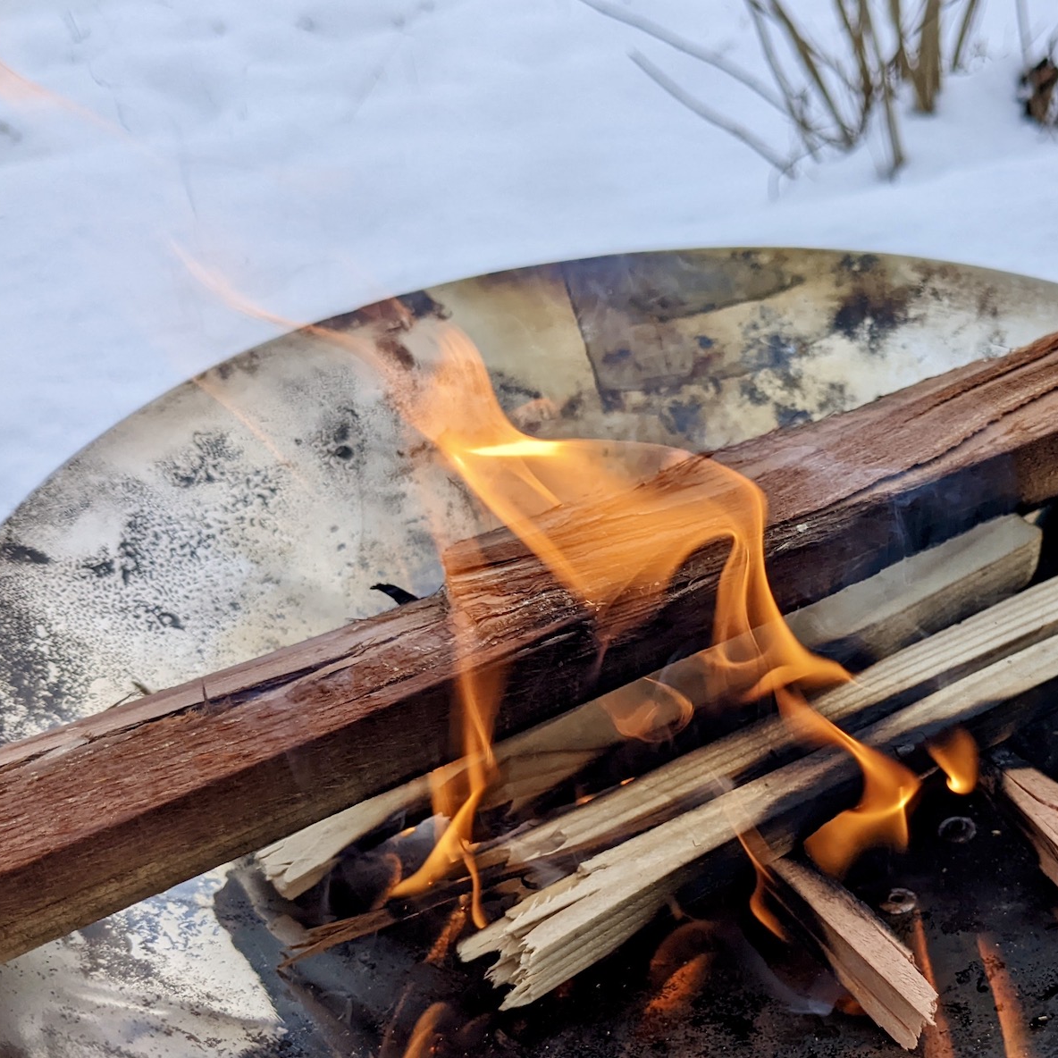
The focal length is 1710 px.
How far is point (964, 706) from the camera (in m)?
0.49
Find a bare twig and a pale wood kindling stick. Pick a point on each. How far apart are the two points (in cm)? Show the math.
Bare twig: pixel (713, 115), depth ≈ 95.7 cm
Pale wood kindling stick: pixel (592, 724), depth ≈ 48.2 cm
Difference across the image ≈ 33.0 cm
Depth difference = 95.7 − 48.2 = 47.5 cm
Straight-line distance = √(difference across the image² + depth difference²) = √(33.0² + 47.5²) = 57.8 cm
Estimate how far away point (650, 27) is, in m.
1.02
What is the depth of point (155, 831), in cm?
40.7
